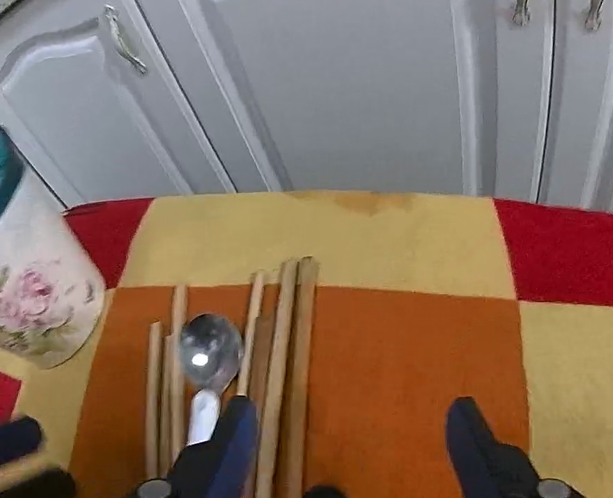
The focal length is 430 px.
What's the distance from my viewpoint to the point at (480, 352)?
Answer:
19.0 centimetres
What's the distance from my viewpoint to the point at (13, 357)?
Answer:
29.5 centimetres
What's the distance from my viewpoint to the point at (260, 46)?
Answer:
45.6 centimetres
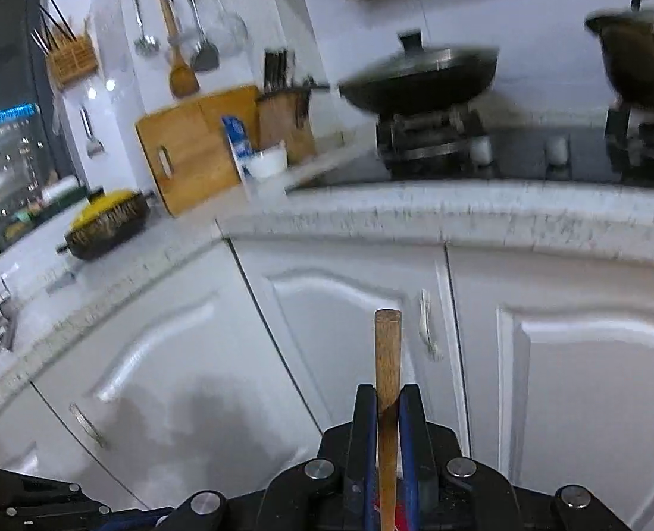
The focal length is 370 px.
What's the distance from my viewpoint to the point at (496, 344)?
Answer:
42.1 centimetres
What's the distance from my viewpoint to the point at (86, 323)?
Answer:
49.6 centimetres
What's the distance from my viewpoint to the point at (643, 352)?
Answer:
27.9 centimetres
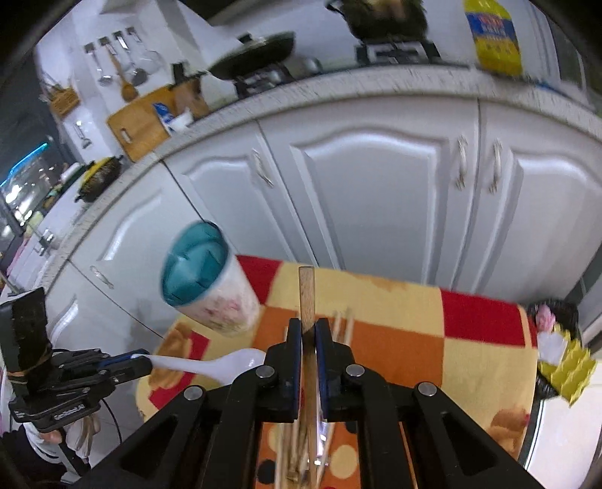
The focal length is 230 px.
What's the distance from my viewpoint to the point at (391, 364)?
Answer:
24.5 centimetres
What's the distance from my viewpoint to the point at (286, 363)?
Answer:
8.7 centimetres
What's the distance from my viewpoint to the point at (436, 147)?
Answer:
33.1 centimetres
